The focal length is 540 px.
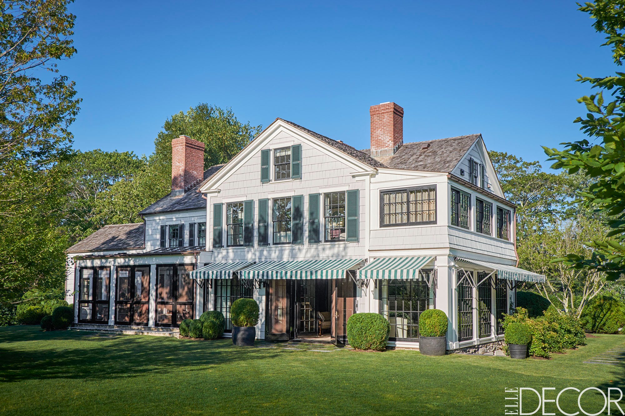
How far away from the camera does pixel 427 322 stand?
703 inches

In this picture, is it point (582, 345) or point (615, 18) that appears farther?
point (582, 345)

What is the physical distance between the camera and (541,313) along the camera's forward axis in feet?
93.8

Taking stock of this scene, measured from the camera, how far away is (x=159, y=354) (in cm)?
1753

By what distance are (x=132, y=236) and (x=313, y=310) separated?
1451 cm

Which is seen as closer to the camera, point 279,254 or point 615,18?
point 615,18

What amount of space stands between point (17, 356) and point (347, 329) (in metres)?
10.6

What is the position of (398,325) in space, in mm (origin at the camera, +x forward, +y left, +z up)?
(19812, -3143, -4274)

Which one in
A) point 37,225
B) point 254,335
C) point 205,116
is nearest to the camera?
point 37,225

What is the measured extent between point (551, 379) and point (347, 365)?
5238 mm

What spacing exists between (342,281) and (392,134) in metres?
7.19

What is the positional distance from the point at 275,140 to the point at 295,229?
407cm

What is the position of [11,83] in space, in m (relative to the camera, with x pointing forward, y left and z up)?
(16.58, 9.16, 3.80)

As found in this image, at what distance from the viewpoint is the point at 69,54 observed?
55.7ft

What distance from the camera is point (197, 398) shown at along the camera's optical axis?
10.4 metres

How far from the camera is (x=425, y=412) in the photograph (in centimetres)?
927

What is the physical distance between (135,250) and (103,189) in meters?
28.8

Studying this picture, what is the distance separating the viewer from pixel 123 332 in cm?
2553

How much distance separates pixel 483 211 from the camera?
22625 mm

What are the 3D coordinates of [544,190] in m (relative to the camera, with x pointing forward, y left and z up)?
(45.69, -19.44, 1.47)

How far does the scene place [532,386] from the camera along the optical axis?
11930mm

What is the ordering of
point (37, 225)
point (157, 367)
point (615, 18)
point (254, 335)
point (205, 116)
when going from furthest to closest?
point (205, 116) > point (254, 335) > point (37, 225) > point (157, 367) > point (615, 18)

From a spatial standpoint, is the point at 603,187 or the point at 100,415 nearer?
the point at 603,187
